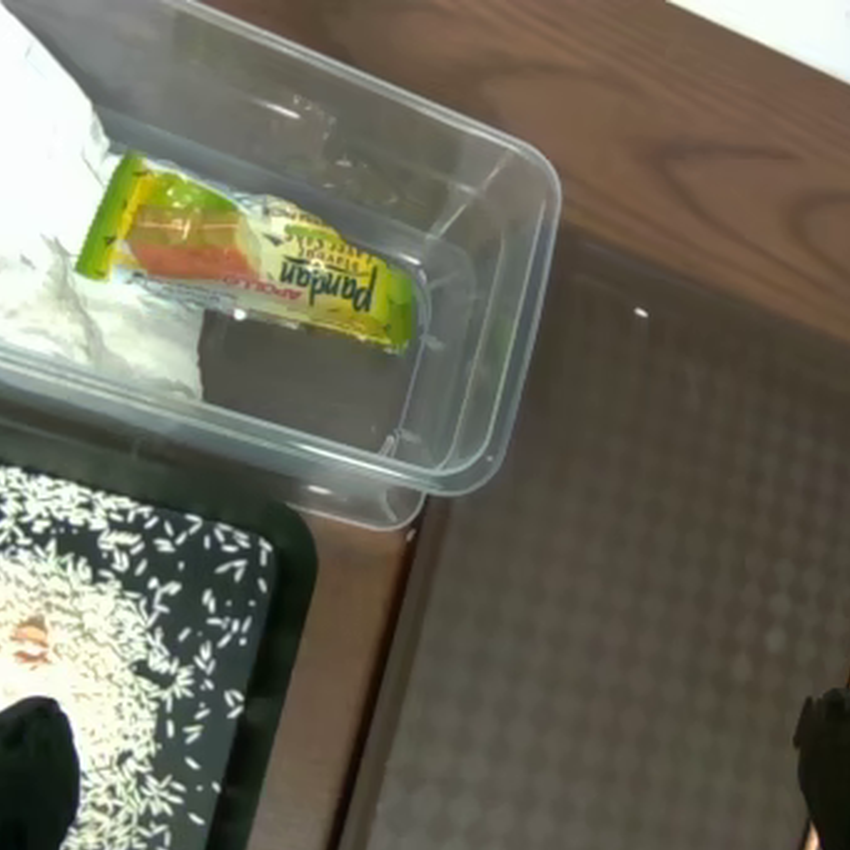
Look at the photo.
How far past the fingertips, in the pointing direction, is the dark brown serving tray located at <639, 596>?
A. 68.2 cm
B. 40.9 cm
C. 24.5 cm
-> C
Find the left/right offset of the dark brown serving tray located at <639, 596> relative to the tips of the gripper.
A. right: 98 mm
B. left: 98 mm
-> A
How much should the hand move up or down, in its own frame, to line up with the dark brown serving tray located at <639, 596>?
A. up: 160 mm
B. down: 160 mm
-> B
